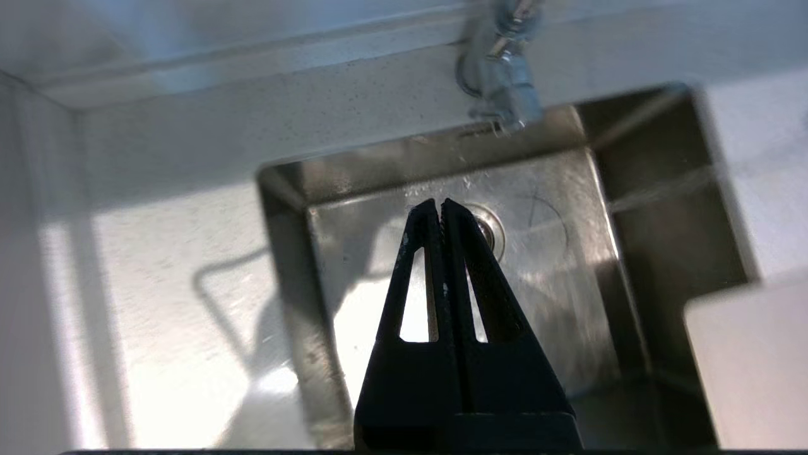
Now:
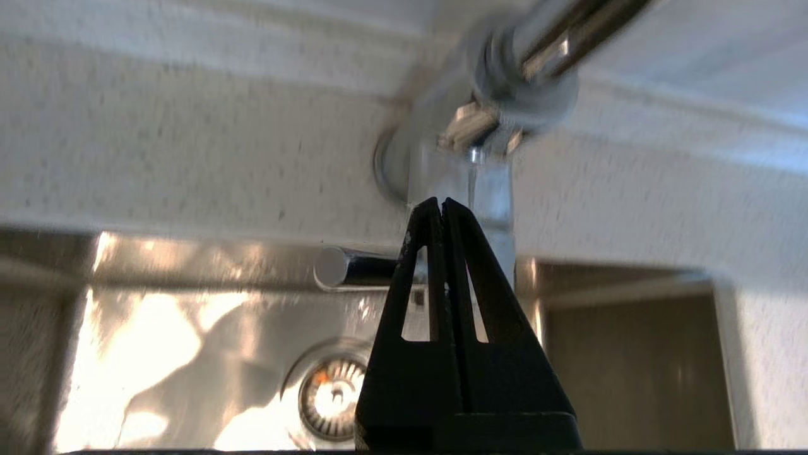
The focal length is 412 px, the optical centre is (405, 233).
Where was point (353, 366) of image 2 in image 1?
hidden
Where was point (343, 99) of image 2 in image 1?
[433, 51]
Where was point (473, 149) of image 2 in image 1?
[503, 56]
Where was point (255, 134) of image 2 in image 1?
[396, 84]
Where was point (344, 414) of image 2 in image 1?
hidden
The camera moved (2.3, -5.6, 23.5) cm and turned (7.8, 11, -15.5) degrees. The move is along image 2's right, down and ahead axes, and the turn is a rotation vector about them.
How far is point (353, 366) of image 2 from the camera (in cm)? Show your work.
In image 1: hidden, so can't triangulate
Estimated depth: about 44.1 cm
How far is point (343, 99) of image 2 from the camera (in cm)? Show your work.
In image 1: (433, 51)
Lens distortion: small
Corrected for the turn = (433, 51) rotated by (-7.8, -11, 15.5) degrees = (393, 118)
Parallax in x = 393 - 343 = 50 px
Pixels from centre = 393 - 405 = -12 px
Depth = (focal length * move right - pixels from centre * move ahead) / parallax = (412 * 2.3 - (-12) * 23.5) / 50 = (947.6 - (-282)) / 50 = 1229.6 / 50 = 24.6 cm
